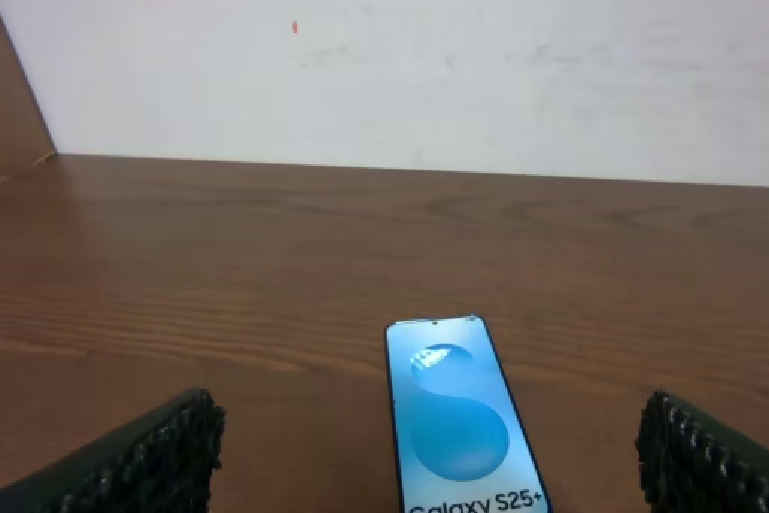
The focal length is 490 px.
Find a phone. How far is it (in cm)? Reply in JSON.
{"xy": [468, 473], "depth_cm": 25.6}
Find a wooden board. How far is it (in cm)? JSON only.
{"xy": [164, 275], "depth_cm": 41.5}
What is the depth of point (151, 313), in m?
0.371
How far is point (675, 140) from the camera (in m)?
0.577
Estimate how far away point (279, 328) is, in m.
0.361
